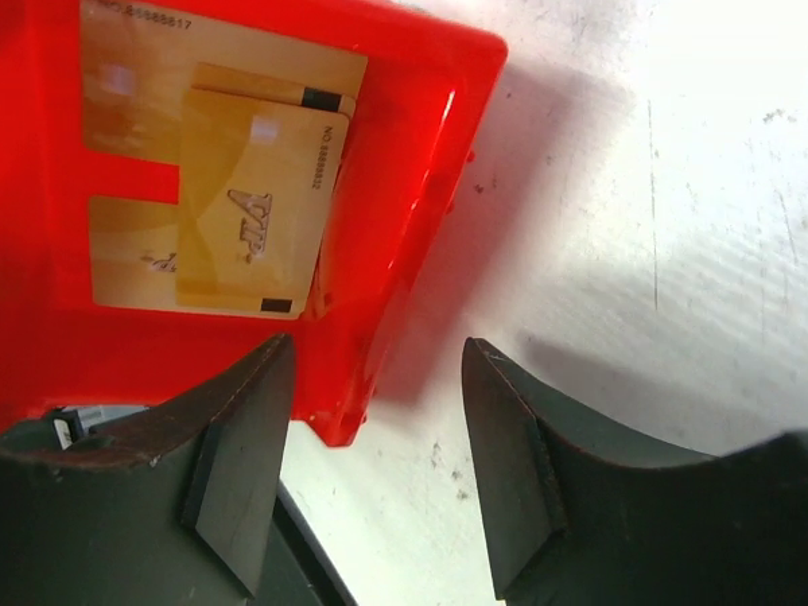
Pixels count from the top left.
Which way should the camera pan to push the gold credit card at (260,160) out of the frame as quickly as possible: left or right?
Right.
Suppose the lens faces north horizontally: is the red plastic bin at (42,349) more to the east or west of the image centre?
West.
